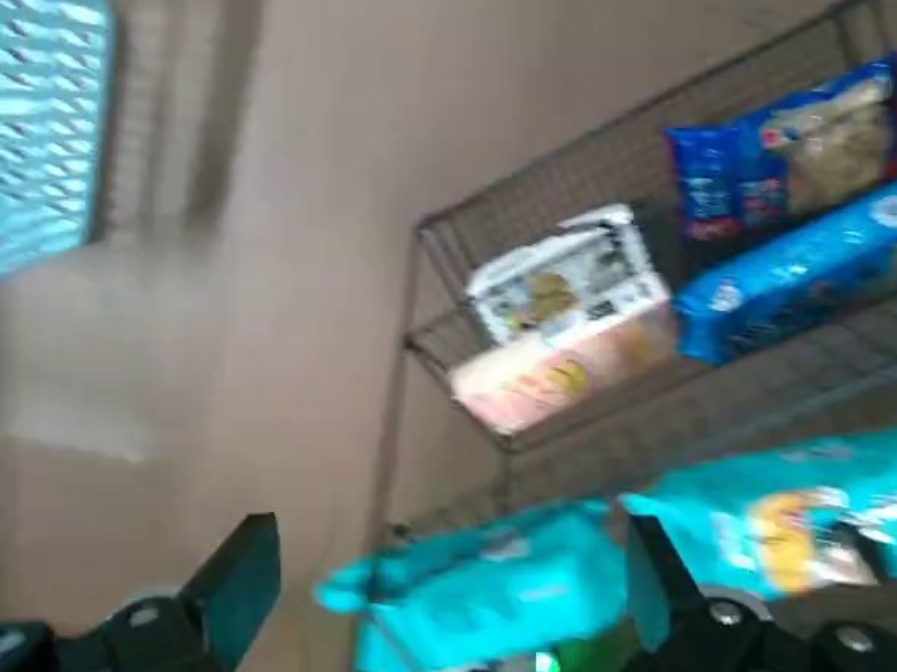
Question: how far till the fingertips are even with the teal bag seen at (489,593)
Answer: 6.3 cm

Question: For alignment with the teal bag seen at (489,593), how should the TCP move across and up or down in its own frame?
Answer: 0.8 cm to the right, then 6.1 cm down

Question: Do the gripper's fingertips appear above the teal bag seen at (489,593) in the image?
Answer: yes

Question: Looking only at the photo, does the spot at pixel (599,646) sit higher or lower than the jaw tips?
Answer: lower

